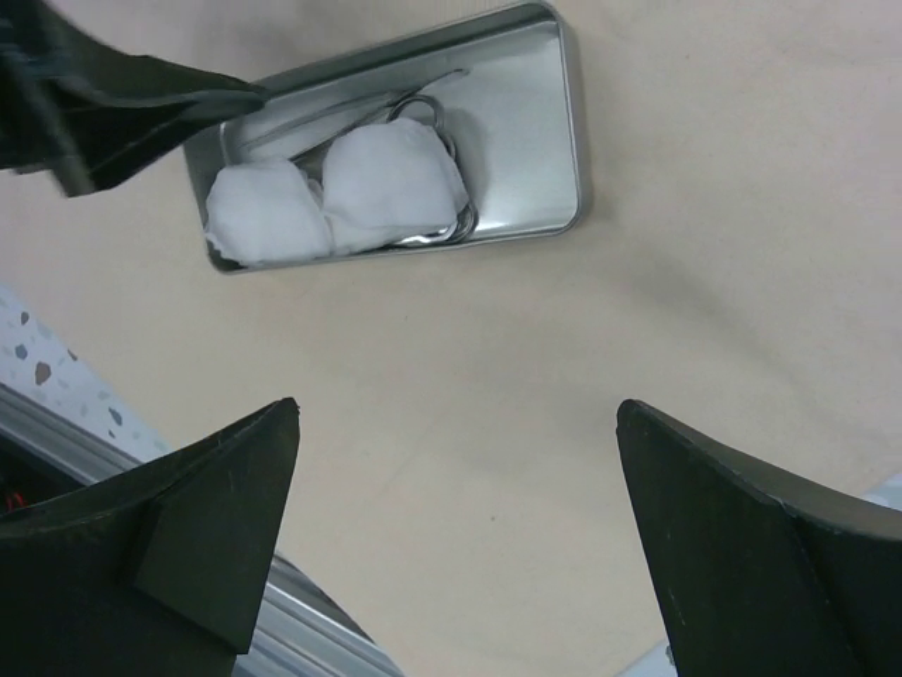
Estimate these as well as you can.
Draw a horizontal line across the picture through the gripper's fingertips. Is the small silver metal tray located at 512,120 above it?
Yes.

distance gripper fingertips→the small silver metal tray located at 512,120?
154 millimetres away.

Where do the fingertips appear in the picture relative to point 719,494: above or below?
In the picture, the fingertips are above point 719,494.

